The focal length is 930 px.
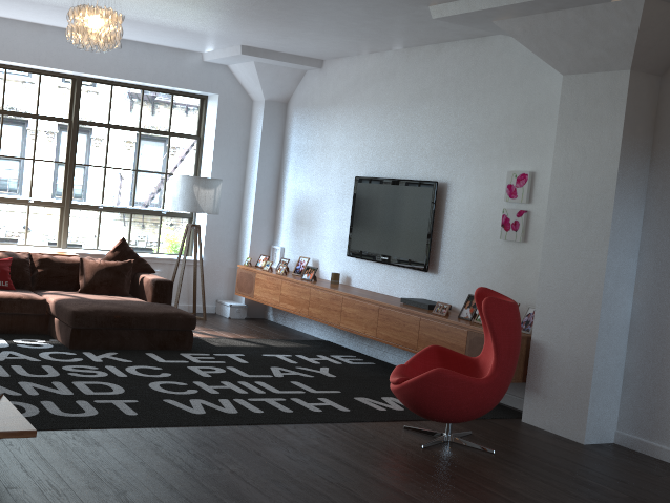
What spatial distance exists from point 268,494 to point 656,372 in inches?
121

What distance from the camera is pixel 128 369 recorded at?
7.17 meters

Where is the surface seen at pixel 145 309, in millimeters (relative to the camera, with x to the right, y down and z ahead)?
(-1670, 509, 8119)

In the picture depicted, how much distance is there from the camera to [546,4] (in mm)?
6238

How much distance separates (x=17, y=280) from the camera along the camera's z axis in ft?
28.4

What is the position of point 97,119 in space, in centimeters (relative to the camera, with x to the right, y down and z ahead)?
(-268, -149, 1035)

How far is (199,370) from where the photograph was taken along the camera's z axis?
745cm

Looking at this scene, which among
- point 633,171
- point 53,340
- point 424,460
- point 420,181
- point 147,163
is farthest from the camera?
point 147,163

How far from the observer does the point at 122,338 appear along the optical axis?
7.91m

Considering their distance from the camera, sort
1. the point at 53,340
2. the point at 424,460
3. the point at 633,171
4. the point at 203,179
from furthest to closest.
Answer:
1. the point at 203,179
2. the point at 53,340
3. the point at 633,171
4. the point at 424,460

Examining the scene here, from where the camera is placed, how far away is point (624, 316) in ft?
21.5

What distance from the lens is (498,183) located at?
25.5ft

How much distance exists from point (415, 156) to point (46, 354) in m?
3.77

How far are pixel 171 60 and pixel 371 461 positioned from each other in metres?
6.32

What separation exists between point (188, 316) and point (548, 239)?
10.6ft

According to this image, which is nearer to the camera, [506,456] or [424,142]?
[506,456]

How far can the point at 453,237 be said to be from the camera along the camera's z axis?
8.22 meters

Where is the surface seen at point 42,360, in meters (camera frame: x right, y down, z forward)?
(-2.27, 0.85, 7.11)

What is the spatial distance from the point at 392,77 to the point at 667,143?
3331 millimetres

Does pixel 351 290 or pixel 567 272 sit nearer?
pixel 567 272

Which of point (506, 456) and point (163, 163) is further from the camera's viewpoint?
point (163, 163)

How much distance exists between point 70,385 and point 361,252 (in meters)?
3.67

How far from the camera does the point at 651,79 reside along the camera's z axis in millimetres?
6452
